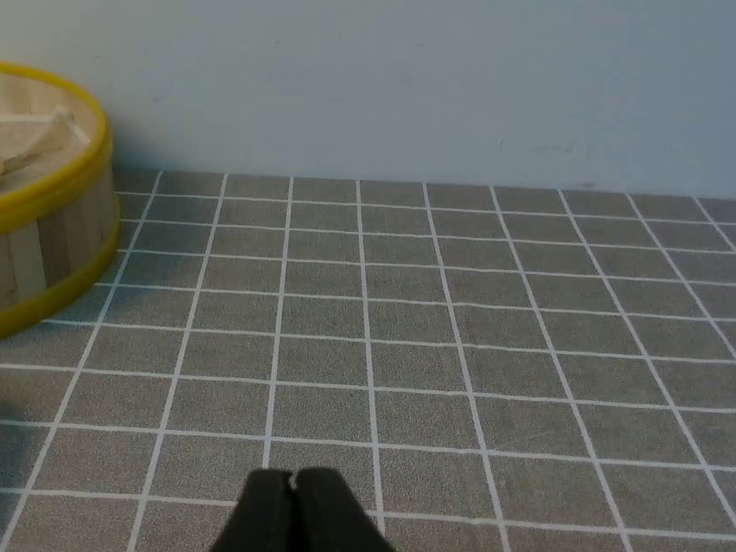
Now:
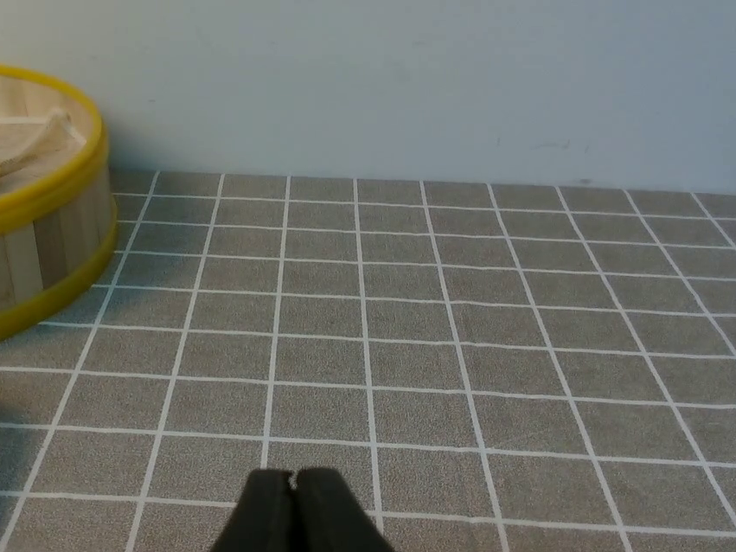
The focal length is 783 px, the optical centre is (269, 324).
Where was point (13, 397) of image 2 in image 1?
[16, 395]
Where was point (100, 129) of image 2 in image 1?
[104, 128]
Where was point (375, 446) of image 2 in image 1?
[377, 446]
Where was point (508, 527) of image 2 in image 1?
[510, 528]
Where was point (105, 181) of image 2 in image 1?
[108, 180]
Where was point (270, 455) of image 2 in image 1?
[271, 455]
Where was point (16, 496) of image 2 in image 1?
[18, 493]
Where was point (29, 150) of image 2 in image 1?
[33, 149]
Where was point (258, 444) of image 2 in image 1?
[259, 443]
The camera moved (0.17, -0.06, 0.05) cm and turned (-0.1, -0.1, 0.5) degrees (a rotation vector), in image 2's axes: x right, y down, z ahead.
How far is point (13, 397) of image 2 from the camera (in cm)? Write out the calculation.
Match in image 1: (16, 395)
Lens distortion: small
Without the rotation = (16, 395) rotated by (0.1, 0.1, -0.5) degrees = (18, 396)
Disparity in x = 18 − 13 = 5 px, too small to triangulate
Estimated depth ≈ 34.8 cm
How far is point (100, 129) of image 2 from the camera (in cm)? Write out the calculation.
Match in image 1: (104, 128)
Lens distortion: small
Without the rotation = (104, 128) rotated by (0.1, 0.1, -0.5) degrees = (104, 128)
Disparity in x = 104 − 100 = 4 px, too small to triangulate
Estimated depth ≈ 43.6 cm
